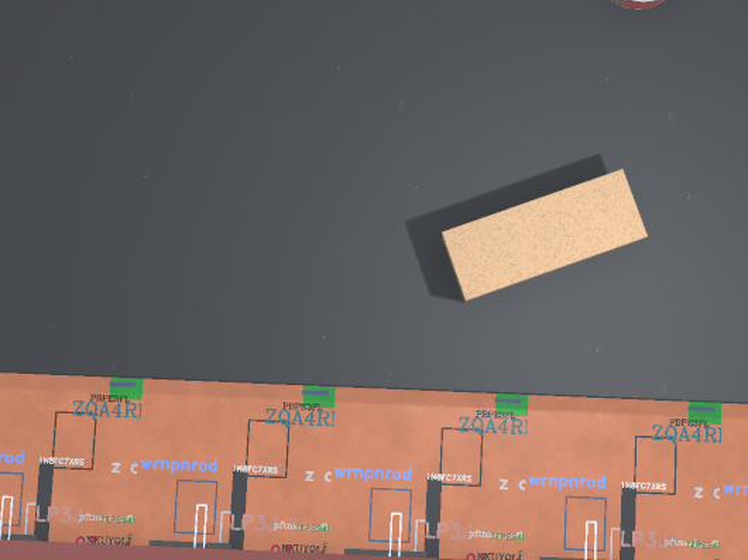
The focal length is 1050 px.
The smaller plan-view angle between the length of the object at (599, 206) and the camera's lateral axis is 19 deg.
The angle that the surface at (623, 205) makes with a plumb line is 90 deg.
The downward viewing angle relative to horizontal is 85 deg.
